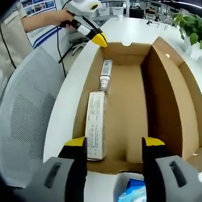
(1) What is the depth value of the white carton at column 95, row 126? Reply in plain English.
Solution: Around 13.5 cm.
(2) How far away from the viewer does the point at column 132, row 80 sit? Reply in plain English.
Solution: Roughly 24.2 cm.
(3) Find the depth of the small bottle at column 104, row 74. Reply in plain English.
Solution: 23.2 cm from the camera.
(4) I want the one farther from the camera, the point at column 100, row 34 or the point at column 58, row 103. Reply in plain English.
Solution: The point at column 58, row 103 is further away.
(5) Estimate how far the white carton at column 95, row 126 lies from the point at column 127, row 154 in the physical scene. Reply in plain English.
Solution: Close to 9.8 cm.
